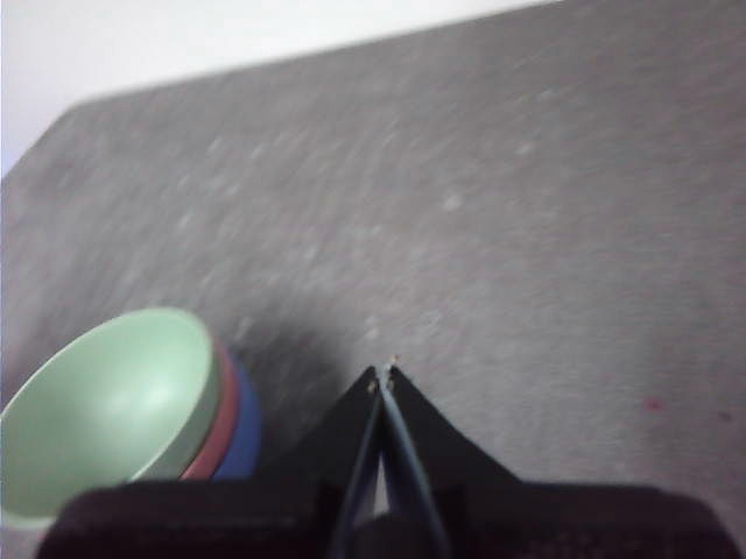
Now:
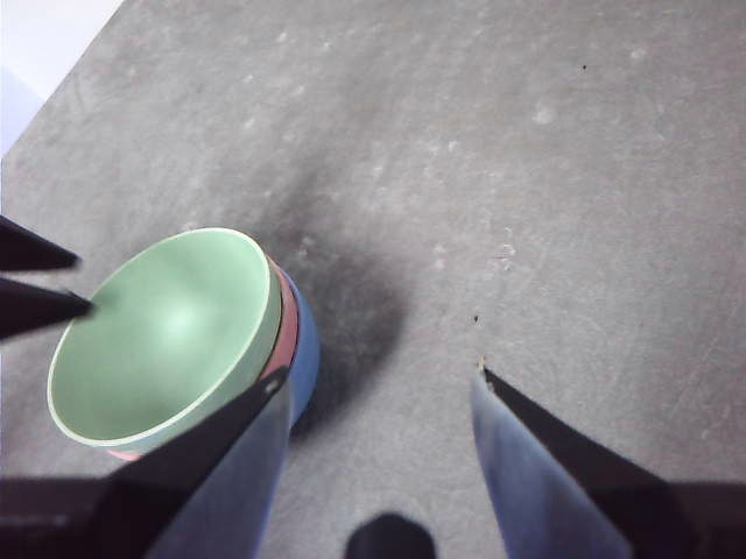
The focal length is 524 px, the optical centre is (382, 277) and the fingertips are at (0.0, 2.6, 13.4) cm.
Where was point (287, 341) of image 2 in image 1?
[227, 416]
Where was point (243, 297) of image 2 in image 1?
[180, 379]
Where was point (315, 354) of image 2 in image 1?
[256, 428]
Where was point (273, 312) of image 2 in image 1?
[211, 391]
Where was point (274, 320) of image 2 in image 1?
[213, 398]
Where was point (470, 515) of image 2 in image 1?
out of view
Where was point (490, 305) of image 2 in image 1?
[421, 367]
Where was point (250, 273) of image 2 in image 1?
[187, 356]
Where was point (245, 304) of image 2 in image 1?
[182, 385]
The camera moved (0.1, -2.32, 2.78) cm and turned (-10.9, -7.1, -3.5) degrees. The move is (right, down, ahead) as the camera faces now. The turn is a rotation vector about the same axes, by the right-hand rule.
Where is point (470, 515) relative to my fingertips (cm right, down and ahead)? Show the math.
In image 1: out of view, so can't triangulate
Depth ≈ 30.6 cm
Right of the camera = (x − centre x) × depth / focal length = (470 − 382) × 30.6 / 524 = 5.1 cm
Down from the camera = (y − centre y) × depth / focal length = (515 − 277) × 30.6 / 524 = 13.9 cm
From the fingertips = (right, down, depth) − fingertips = (5.1, 13.9, 30.6) − (0.0, 2.6, 13.4) = (5.1, 11.3, 17.2) cm
Between the fingers? no
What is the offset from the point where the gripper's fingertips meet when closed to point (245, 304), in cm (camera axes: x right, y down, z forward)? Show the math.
In image 1: (182, 385)
Lens distortion: small
Without the rotation = (182, 385) rotated by (10.9, 7.1, 3.5) degrees = (254, 272)
Shift in y = 272 − 304 = -32 px
Pixels from centre = 272 − 277 = -5 px
Depth = (focal length × move down − pixels from centre × move ahead) / shift = (524 × (-2.32) − (-5) × 2.78) / (-32) = (-1215.68 − (-13.9)) / (-32) = -1201.78 / (-32) = 37.6 cm
Right of the camera = (x − centre x) × depth / focal length = (245 − 382) × 37.6 / 524 = -9.8 cm
Down from the camera = (y − centre y) × depth / focal length = (304 − 277) × 37.6 / 524 = 1.9 cm
From the fingertips = (right, down, depth) − fingertips = (-9.8, 1.9, 37.6) − (0.0, 2.6, 13.4) = (-9.8, -0.7, 24.2) cm
Between the fingers? no
